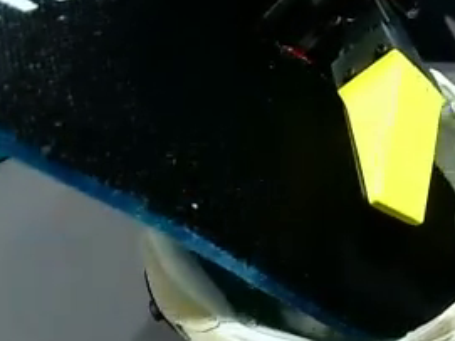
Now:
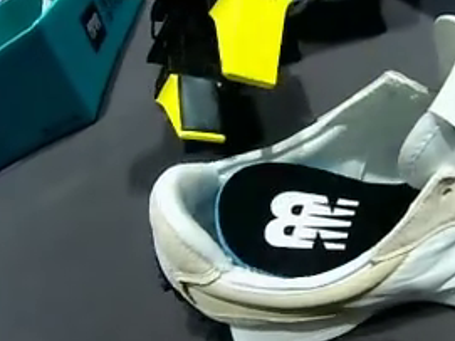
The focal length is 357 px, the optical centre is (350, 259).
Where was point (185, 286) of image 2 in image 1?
[179, 326]
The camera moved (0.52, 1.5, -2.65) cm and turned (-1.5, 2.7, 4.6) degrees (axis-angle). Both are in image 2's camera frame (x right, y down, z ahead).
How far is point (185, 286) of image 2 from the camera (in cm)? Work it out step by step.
Match in image 1: (179, 326)
Lens distortion: too large to triangulate
Depth by eye ≈ 14.2 cm
